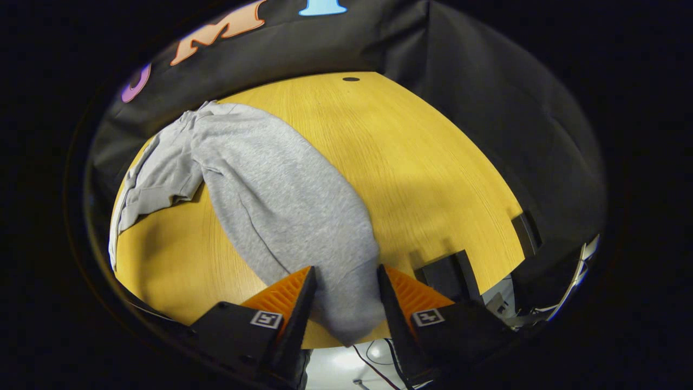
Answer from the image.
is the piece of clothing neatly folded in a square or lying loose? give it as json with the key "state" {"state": "lying loose"}
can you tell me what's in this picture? a fisheye view of a light grey piece of clothing on a yellowish wooden table, with black and orange gripper fingers near the bottom and dark fabric with colourful letters behind.
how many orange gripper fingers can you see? two of them
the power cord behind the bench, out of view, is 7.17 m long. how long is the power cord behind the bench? it's 7.17 m long.
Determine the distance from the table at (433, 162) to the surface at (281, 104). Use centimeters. 33.1 cm
